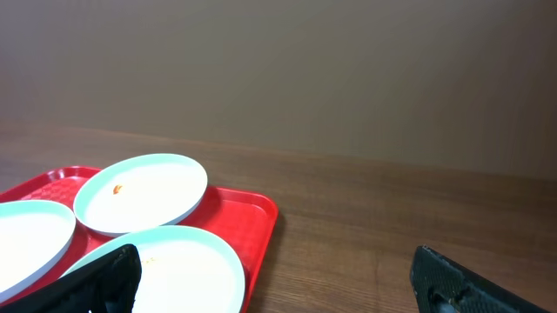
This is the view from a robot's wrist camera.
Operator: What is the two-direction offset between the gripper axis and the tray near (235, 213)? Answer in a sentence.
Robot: To line the gripper up with the tray near (235, 213) in its own frame, it should move 61 mm to the left and 177 mm down.
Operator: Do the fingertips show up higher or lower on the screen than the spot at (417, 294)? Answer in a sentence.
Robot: In the image, the fingertips appear higher than the spot at (417, 294).
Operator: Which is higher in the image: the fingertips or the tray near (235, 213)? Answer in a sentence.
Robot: In the image, the tray near (235, 213) appears higher than the fingertips.
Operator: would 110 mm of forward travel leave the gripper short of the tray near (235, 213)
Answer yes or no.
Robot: Yes
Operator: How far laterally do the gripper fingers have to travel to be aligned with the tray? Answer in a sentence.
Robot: Centering the tool tip on the tray calls for a sideways translation of 61 mm to the left.
